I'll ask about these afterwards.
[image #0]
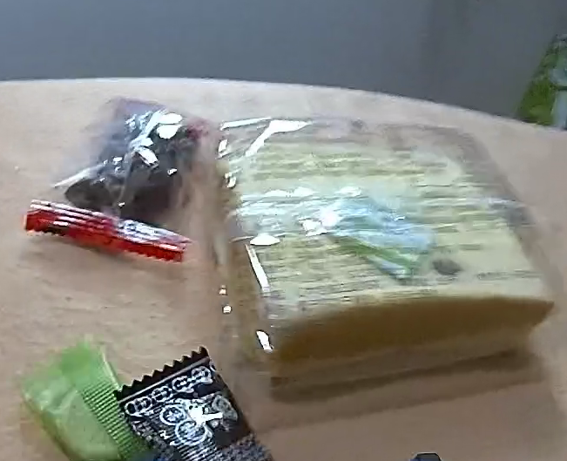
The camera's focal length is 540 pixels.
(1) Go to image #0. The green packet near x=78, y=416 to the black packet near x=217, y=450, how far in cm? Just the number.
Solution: 3.6
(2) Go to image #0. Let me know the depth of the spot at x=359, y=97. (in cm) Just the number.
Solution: 31.5
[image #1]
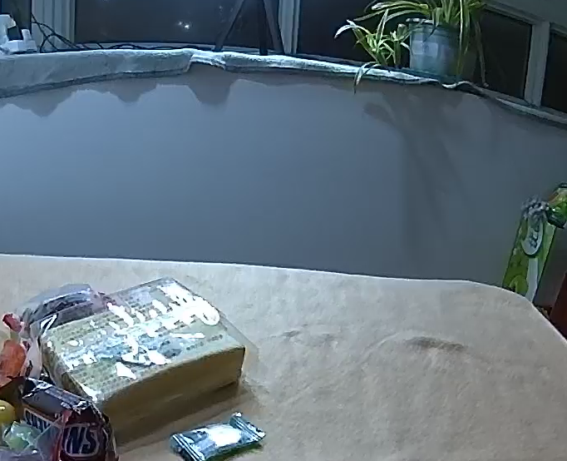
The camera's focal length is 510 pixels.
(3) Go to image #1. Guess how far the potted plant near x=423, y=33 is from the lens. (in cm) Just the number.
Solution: 82.2
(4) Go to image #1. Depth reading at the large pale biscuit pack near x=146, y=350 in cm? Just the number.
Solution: 27.7
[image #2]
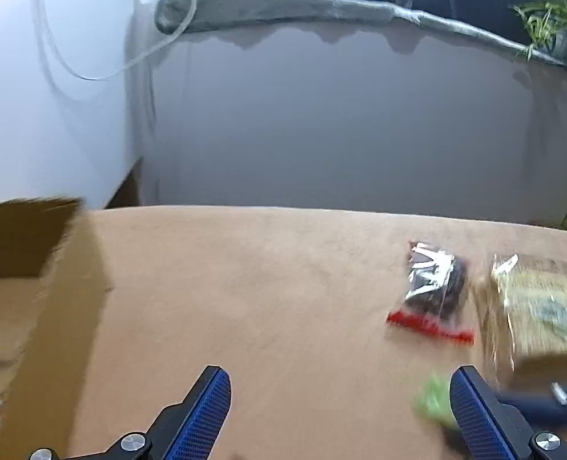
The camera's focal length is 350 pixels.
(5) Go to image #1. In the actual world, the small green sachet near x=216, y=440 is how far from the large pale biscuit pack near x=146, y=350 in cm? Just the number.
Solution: 6.5
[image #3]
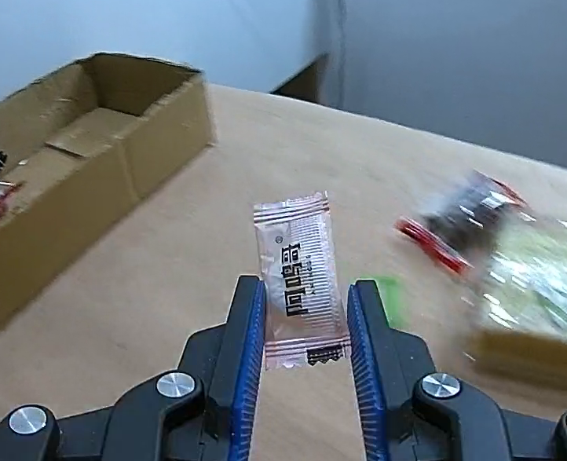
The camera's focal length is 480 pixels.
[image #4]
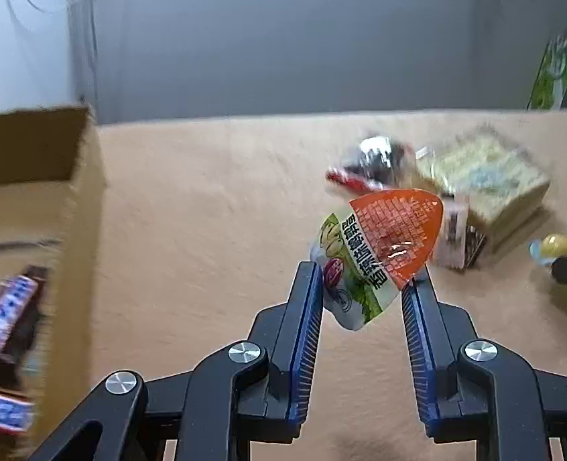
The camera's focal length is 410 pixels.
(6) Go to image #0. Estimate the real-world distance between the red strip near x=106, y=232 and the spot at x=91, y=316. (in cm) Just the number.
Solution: 3.0
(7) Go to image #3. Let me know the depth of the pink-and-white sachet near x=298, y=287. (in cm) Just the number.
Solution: 12.9
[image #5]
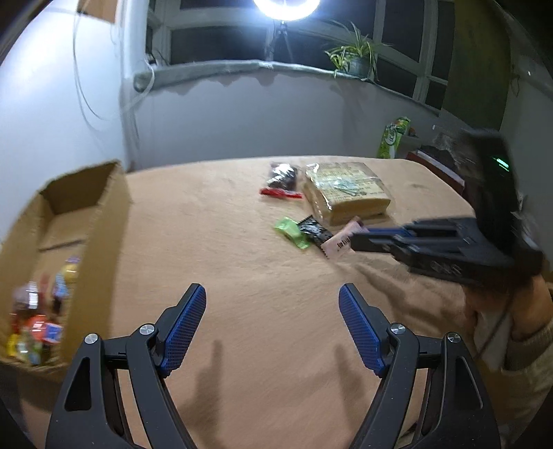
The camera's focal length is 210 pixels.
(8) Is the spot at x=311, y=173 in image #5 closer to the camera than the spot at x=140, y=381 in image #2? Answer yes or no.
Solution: No.
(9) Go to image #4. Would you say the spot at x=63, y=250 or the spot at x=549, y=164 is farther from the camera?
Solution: spot at x=549, y=164
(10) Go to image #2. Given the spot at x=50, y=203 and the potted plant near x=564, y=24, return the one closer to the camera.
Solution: spot at x=50, y=203
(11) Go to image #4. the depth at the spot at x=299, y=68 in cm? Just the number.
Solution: 77.5
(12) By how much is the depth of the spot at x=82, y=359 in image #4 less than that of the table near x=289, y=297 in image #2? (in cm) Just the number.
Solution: 3.7
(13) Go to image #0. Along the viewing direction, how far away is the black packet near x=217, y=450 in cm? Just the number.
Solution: 11.8
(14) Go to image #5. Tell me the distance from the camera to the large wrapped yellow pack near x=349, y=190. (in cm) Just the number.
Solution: 24.7
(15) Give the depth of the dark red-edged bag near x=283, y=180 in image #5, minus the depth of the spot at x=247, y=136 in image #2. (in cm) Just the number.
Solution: -38.9
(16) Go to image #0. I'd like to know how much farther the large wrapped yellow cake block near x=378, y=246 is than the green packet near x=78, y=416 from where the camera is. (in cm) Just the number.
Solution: 2.9
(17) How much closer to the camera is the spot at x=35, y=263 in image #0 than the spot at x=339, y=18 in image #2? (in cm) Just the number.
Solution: 38.0
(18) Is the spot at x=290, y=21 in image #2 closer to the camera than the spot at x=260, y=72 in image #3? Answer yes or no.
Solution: Yes.
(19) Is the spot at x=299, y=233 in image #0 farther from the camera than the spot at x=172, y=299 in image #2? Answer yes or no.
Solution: No.
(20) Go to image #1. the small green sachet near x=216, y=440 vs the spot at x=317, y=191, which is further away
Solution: spot at x=317, y=191
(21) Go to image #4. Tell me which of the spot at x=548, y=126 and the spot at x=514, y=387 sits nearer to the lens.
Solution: spot at x=514, y=387
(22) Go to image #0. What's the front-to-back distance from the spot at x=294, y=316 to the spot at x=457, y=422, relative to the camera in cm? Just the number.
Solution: 2.2
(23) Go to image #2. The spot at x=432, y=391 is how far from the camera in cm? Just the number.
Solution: 16.3
